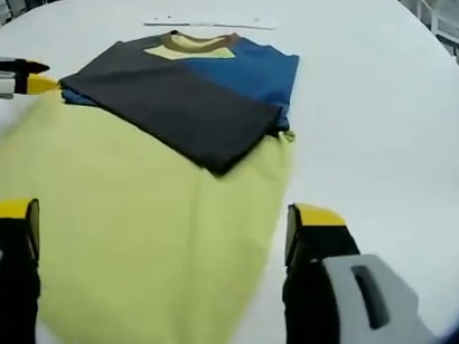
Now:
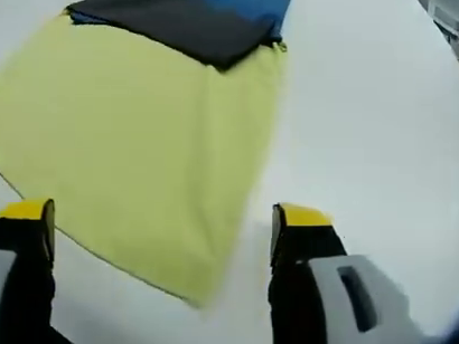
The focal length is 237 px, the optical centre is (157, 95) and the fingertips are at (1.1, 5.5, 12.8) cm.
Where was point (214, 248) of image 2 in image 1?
out of view
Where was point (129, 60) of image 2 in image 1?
[117, 159]
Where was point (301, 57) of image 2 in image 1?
[311, 142]
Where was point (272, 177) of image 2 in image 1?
[266, 299]
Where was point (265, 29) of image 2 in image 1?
[271, 116]
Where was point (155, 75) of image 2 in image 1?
[144, 181]
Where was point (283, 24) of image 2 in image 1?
[290, 101]
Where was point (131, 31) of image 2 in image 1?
[122, 119]
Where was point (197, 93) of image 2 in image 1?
[189, 207]
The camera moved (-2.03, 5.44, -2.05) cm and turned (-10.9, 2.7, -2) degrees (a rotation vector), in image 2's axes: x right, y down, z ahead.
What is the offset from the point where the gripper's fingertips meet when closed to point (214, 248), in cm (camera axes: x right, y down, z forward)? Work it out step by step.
In image 1: out of view, so can't triangulate
Estimated depth ≈ 11.2 cm
Right of the camera ≈ 3.3 cm
Down from the camera ≈ 8.8 cm
Offset = (right, down, depth) − fingertips = (3.3, 8.8, 11.2) − (1.1, 5.5, 12.8) = (2.2, 3.3, -1.6) cm
Between the fingers? no
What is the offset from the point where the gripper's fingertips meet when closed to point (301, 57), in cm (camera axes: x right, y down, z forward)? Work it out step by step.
In image 1: (311, 142)
Lens distortion: too large to triangulate
Estimated depth ≈ 20.8 cm
Right of the camera ≈ 14.7 cm
Down from the camera ≈ -3.9 cm
Offset = (right, down, depth) − fingertips = (14.7, -3.9, 20.8) − (1.1, 5.5, 12.8) = (13.6, -9.4, 8.0) cm
Between the fingers? no
